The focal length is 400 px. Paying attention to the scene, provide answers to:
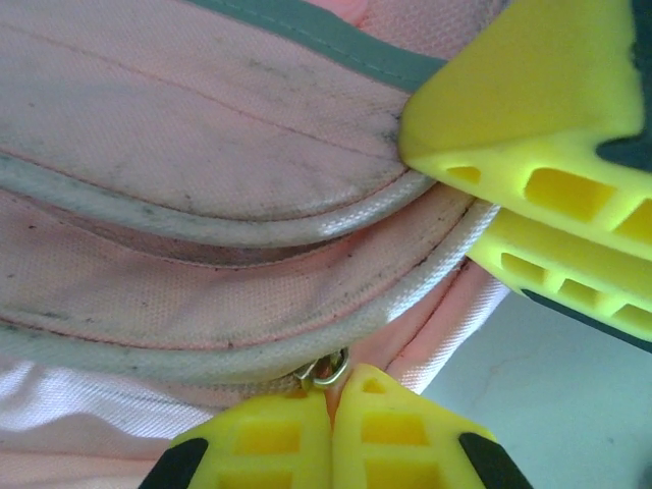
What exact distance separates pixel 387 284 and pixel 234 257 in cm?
2.9

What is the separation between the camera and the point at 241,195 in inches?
2.72

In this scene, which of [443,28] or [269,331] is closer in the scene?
[269,331]

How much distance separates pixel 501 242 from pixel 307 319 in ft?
0.139

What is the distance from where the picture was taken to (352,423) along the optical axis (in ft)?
0.224

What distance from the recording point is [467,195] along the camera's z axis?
0.249 feet

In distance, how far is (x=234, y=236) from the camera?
0.225ft

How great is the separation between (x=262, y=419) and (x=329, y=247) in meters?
0.033

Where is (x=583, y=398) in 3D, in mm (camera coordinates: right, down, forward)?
(142, 86, 220)

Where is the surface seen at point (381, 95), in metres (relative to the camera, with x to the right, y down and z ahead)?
(0.011, -0.030, 0.080)

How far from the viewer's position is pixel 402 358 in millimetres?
116

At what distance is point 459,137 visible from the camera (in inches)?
2.41

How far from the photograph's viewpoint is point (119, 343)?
0.068 meters

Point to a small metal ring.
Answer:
[326, 369]

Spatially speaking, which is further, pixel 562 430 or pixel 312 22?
pixel 562 430

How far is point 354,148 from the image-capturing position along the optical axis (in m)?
0.076

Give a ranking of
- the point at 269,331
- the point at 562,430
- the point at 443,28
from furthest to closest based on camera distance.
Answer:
the point at 562,430 > the point at 443,28 > the point at 269,331

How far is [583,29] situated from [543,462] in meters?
0.230
